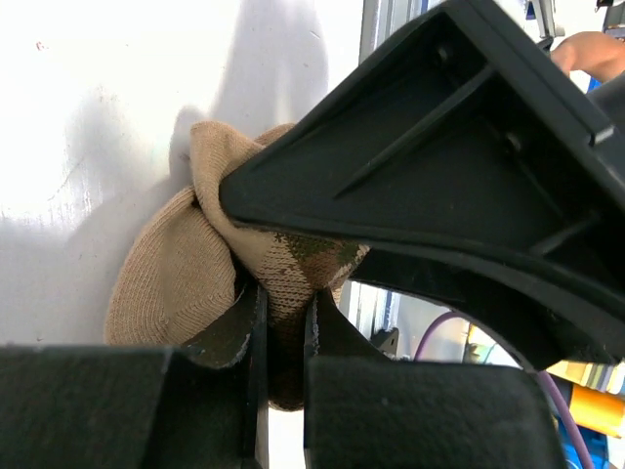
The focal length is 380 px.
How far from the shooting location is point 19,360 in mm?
33

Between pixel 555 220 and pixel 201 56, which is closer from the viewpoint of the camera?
pixel 555 220

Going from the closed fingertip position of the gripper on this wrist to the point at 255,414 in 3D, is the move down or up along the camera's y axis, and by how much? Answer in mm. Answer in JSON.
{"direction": "down", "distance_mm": 20}

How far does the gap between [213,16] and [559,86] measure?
0.102 metres

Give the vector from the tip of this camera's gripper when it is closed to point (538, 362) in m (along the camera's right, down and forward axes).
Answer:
(0.096, 0.032, 0.000)

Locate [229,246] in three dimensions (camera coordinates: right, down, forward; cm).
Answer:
(-2.5, 0.3, 11.7)

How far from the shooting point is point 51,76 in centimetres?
8.8

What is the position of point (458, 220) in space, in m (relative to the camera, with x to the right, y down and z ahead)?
(0.036, -0.004, 0.092)

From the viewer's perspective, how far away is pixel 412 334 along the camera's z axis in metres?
0.408

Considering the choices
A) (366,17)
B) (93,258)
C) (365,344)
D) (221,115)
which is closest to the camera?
(365,344)

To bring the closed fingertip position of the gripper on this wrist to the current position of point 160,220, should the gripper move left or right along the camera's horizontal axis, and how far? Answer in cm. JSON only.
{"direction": "left", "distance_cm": 3.8}

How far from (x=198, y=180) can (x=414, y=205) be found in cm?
6.2

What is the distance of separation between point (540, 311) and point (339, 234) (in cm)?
10.0

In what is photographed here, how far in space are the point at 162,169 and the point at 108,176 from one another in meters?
0.017

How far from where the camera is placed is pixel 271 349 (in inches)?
4.51

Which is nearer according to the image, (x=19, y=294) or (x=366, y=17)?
(x=19, y=294)

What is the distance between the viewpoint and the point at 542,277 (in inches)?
3.04

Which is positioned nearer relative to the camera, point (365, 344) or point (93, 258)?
point (365, 344)

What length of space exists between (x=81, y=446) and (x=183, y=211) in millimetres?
92

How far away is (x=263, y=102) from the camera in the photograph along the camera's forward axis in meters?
0.150

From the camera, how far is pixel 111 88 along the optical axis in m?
0.101

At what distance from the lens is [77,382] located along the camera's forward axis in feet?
0.105

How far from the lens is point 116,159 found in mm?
106

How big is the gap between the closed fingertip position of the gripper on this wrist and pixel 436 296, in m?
0.062

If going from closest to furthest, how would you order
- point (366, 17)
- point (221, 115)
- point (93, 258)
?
1. point (93, 258)
2. point (221, 115)
3. point (366, 17)

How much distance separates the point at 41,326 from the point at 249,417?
0.207 ft

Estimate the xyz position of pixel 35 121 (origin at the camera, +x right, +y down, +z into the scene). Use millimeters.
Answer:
(-64, -27, 88)
